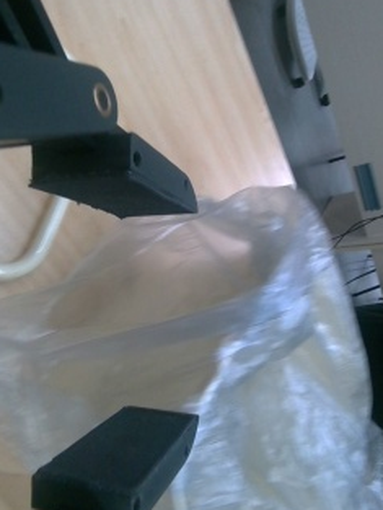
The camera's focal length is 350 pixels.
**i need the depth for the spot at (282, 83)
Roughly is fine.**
Approx. 1.8 metres.

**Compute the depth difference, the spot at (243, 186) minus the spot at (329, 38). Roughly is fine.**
Approx. -0.9 metres.

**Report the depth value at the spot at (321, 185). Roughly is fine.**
Approx. 2.0 metres.

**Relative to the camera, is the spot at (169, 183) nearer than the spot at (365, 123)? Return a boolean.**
True

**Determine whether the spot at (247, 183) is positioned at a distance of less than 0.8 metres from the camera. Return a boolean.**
True

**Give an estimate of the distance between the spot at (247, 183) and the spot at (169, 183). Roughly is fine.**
Approx. 0.4 metres.

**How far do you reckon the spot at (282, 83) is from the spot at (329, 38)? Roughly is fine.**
Approx. 0.5 metres.

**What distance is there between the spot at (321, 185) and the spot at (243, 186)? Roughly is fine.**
Approx. 1.8 metres.

